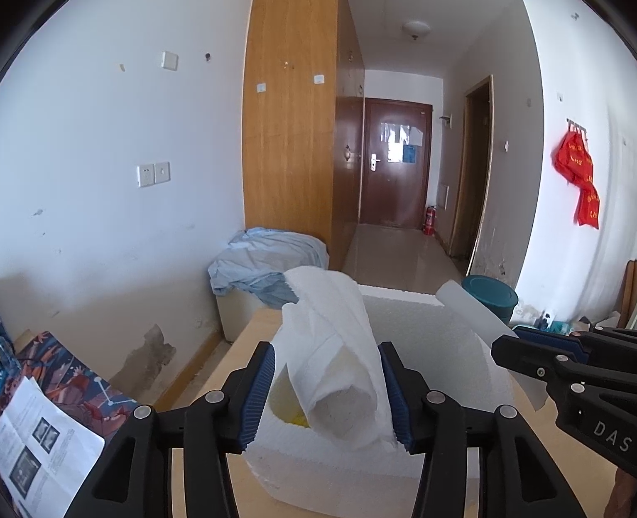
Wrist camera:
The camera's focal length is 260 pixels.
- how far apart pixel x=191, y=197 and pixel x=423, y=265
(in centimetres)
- About 229.8 centimeters.
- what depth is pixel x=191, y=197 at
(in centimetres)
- Close to 111.0 centimeters.
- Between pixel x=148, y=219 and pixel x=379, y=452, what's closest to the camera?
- Looks like pixel x=379, y=452.
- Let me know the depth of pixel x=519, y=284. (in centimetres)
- The depth is 129.2 centimeters.
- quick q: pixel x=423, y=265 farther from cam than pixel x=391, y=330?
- yes
